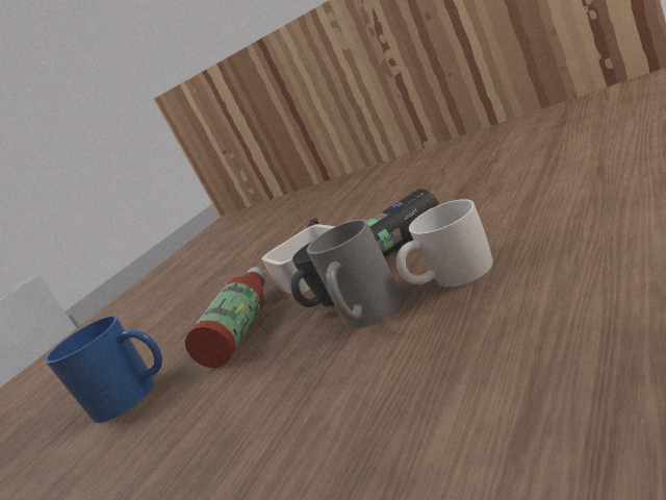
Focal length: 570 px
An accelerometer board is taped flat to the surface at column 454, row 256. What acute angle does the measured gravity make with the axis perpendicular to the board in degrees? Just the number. 87
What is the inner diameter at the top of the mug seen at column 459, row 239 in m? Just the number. 0.068
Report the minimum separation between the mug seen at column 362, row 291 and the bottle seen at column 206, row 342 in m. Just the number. 0.134
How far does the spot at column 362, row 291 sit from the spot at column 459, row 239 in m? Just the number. 0.112
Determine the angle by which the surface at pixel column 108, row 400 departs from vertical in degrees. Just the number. 3
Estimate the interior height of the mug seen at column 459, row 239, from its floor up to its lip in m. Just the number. 0.065
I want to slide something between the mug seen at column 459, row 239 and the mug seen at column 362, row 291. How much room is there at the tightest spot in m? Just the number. 0.014
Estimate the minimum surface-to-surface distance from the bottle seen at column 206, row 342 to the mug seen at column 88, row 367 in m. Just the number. 0.034
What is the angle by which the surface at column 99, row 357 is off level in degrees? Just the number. 88
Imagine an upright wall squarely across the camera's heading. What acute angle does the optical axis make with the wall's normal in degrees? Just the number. 18
